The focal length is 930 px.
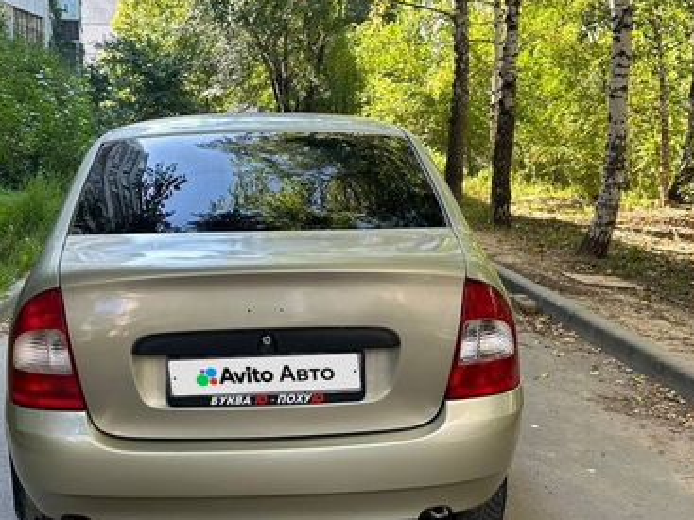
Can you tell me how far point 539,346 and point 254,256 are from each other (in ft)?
14.8

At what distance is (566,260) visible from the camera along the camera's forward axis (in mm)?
11150

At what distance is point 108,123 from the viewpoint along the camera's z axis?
30674 millimetres

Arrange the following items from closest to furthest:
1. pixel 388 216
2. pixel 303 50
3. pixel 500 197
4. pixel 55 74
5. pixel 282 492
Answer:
pixel 282 492 < pixel 388 216 < pixel 500 197 < pixel 55 74 < pixel 303 50

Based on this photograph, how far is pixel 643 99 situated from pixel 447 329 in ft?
69.8

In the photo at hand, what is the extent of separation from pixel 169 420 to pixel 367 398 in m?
0.62

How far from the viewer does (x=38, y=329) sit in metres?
2.90

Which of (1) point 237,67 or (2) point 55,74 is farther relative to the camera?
(1) point 237,67

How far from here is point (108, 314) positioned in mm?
2839

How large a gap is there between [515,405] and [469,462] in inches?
10.5

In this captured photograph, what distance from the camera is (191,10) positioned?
31.9m

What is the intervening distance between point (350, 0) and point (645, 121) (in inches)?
318

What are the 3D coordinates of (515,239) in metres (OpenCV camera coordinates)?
(2.35, -0.29, 13.42)

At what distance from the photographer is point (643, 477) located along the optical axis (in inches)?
174

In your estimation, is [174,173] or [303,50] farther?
[303,50]

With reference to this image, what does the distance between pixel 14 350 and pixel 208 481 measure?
2.55 ft

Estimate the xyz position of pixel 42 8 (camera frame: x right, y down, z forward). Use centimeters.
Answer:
(-1341, -1108, 4045)

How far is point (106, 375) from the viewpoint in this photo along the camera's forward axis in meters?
2.83

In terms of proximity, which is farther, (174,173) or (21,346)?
(174,173)

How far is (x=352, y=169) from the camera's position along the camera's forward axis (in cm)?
379

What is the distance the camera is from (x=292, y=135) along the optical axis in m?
3.98

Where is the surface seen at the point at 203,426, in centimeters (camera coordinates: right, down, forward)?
(-44, 51, 285)

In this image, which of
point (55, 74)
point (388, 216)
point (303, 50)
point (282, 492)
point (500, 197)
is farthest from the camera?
point (303, 50)
